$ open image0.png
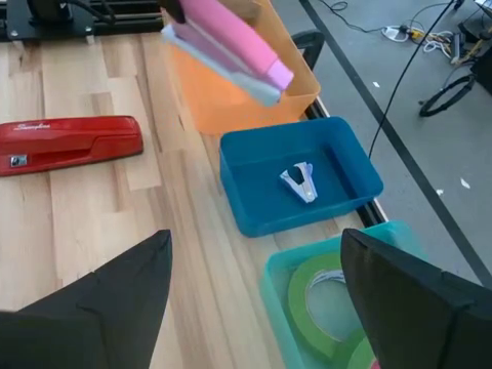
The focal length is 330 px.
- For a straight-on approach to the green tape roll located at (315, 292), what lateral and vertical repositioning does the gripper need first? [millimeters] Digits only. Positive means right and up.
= [92, -201]
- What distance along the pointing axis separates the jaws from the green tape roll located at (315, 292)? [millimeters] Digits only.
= 230
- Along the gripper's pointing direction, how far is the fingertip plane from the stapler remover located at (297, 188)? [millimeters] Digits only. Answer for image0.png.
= 329
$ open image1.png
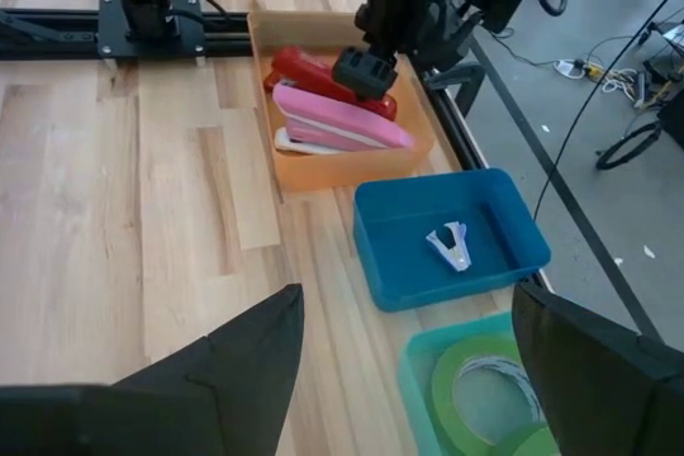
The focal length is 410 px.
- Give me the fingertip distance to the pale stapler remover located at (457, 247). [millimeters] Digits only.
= 363
